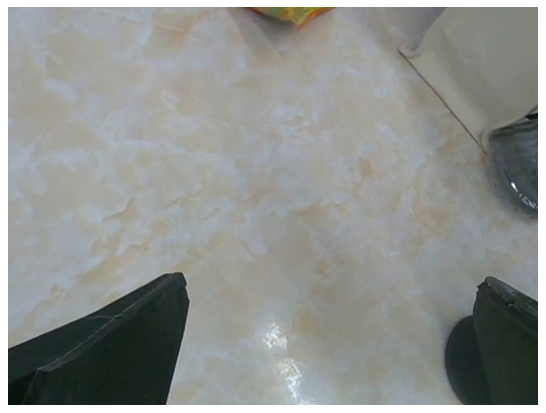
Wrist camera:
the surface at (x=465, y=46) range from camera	48.5 cm
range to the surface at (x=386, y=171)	46.3 cm
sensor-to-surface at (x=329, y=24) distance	51.4 cm
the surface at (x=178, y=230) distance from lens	37.8 cm
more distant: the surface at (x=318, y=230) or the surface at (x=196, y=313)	the surface at (x=318, y=230)
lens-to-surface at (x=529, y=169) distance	46.4 cm
